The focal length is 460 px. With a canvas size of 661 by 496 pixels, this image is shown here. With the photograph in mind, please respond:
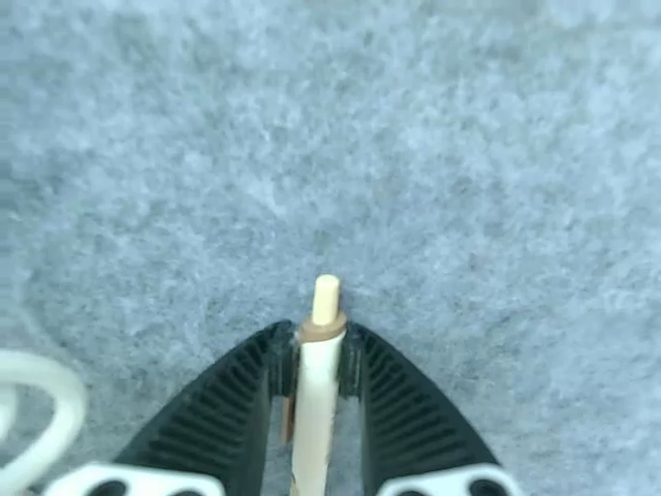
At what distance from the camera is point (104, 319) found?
118mm

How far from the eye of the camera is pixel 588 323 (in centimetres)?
12.1

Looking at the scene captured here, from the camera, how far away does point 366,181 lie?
101 mm

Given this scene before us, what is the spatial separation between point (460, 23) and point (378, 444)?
0.08 metres

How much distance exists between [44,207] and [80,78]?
0.101 feet

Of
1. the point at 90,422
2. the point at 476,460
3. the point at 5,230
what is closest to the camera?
the point at 476,460

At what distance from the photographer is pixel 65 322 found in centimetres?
11.8

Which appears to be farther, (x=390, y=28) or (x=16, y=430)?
(x=16, y=430)

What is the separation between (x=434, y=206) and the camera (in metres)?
0.10

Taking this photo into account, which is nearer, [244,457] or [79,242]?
[244,457]

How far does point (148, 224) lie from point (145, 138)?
2.0cm

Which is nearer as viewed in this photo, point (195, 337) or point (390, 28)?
point (390, 28)

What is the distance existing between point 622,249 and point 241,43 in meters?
0.10

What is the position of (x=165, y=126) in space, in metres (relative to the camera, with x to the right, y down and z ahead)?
(-0.036, -0.025, 0.095)

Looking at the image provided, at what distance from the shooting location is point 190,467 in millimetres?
79

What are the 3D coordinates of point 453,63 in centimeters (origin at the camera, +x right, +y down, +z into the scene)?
(2.1, -3.6, 9.0)

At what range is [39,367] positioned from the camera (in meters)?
0.07

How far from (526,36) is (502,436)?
0.11 metres

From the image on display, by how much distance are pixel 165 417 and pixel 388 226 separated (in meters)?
0.06

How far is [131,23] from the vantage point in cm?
8.6

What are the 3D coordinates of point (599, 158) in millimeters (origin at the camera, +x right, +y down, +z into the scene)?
(55, -19, 100)

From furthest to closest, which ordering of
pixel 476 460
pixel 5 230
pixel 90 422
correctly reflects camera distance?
1. pixel 90 422
2. pixel 5 230
3. pixel 476 460

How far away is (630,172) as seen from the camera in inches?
4.00
